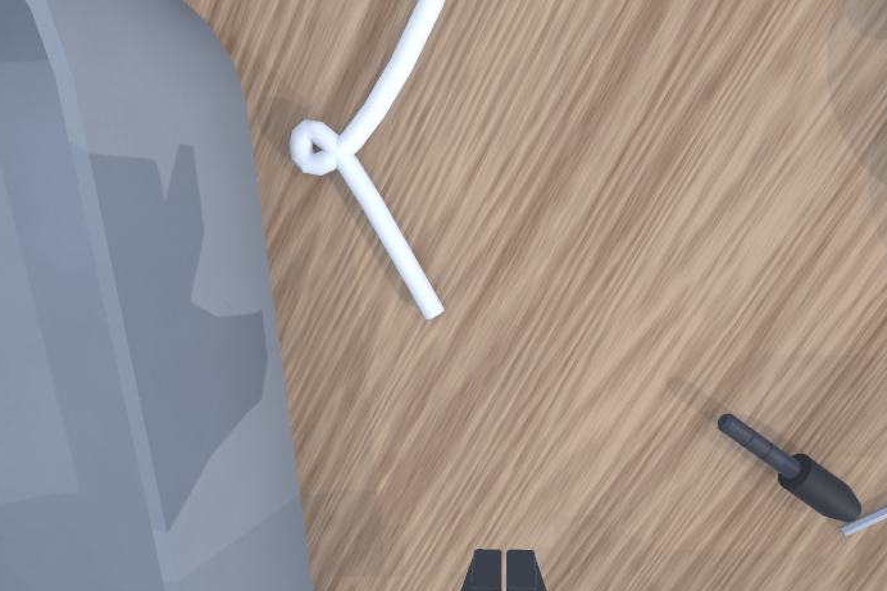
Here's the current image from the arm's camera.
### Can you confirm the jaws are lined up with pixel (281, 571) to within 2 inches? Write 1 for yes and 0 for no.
0

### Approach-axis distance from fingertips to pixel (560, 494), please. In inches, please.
The axial distance from the jaws to pixel (560, 494) is 2 inches.

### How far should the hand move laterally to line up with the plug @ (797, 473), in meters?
The lateral offset of the plug @ (797, 473) from the gripper fingertips is 0.09 meters to the right.

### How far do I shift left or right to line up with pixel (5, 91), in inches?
The side-to-side move that centers the gripper on pixel (5, 91) is 6 inches to the left.

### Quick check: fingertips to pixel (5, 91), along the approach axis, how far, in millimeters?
Measured along the approach axis, the fingertips are short of pixel (5, 91) by 43 millimeters.

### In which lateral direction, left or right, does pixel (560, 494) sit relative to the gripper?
Horizontally, pixel (560, 494) is offset from the gripper to the right.

